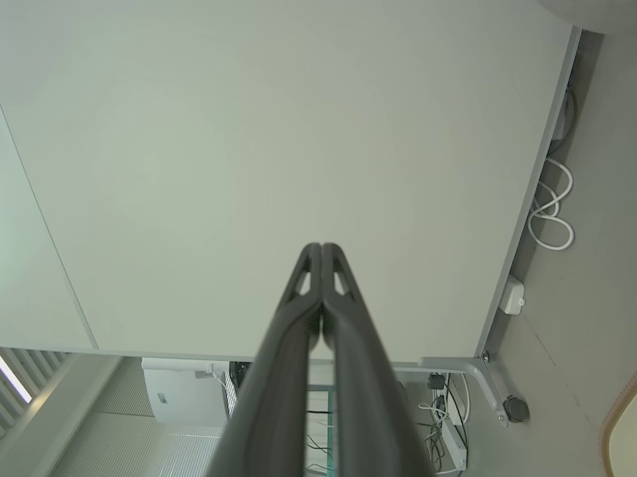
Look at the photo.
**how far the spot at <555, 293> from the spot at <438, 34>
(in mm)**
621

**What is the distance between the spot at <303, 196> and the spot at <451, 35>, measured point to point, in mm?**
427

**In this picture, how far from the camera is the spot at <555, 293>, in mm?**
732

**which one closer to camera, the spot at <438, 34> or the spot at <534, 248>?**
spot at <438, 34>

